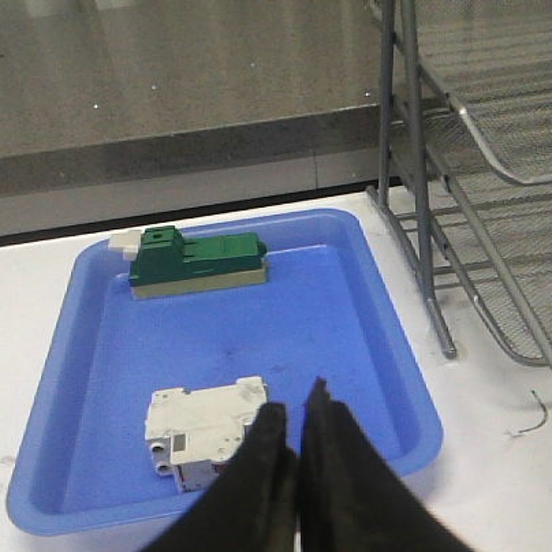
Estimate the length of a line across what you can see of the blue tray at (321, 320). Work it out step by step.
Actual size ≈ 25.7 cm
Opposite edges: (36, 396), (402, 331)
Apparent size = √((402 - 36)² + (396 - 331)²) = 372 px
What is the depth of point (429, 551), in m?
0.073
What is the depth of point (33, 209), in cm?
69.2
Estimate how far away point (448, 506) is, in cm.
39.3
